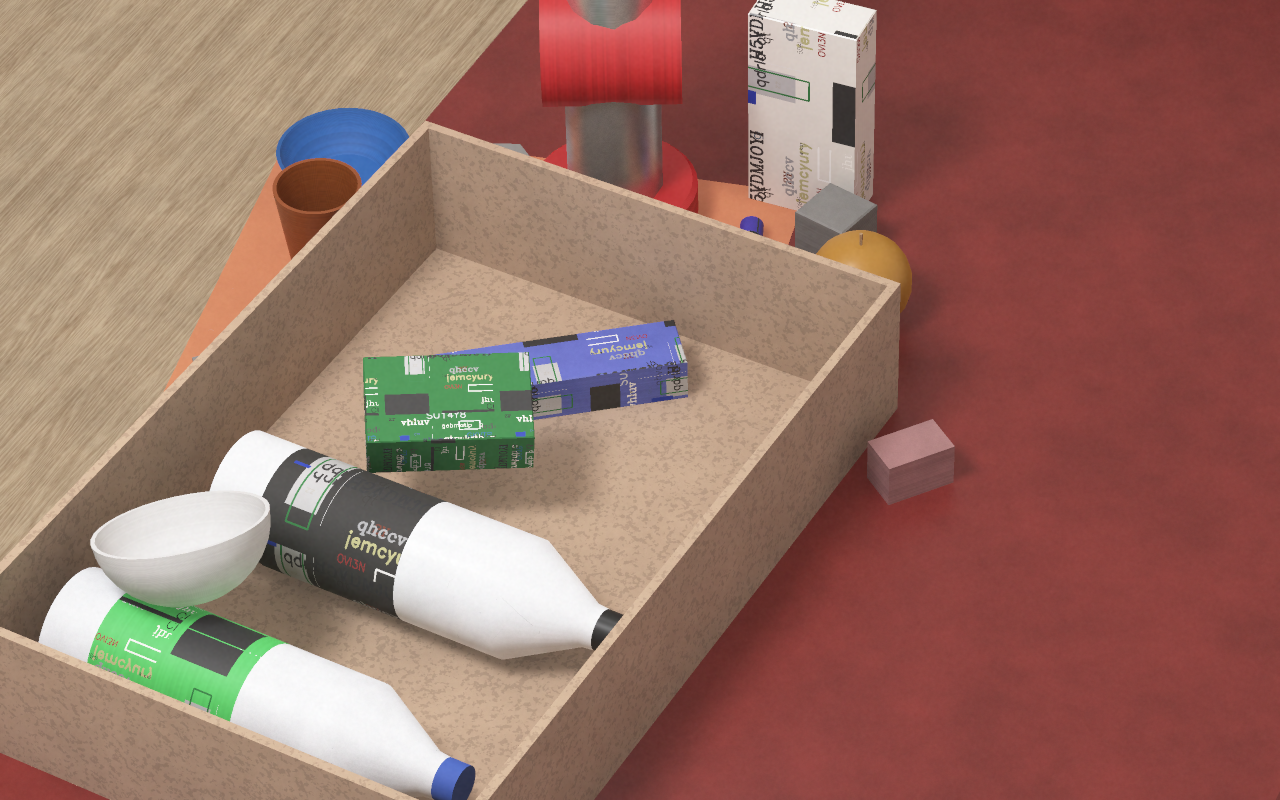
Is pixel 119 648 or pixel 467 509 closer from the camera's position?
pixel 119 648

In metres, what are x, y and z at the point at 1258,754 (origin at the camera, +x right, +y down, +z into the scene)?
(0.416, 0.239, 2.917)

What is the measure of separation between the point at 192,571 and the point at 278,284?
32.6 cm

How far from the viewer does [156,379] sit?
4329mm

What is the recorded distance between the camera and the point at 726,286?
3187 mm

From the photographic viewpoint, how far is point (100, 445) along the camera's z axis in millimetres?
4258

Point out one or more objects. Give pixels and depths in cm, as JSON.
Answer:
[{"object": "bottle", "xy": [413, 553], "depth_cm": 296.1}]

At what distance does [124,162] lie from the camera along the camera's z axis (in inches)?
180.69

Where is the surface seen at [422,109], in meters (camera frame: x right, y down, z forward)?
(-0.233, -0.311, 4.647)

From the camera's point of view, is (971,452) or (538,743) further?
(971,452)

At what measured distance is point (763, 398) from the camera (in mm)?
3190

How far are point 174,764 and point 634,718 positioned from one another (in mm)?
311

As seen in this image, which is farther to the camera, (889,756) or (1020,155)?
(1020,155)

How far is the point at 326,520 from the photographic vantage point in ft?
9.80

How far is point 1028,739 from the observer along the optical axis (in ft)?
9.62

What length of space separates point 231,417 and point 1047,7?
829 mm

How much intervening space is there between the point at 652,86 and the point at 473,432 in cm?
34.5

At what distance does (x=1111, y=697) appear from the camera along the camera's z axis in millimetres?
2960
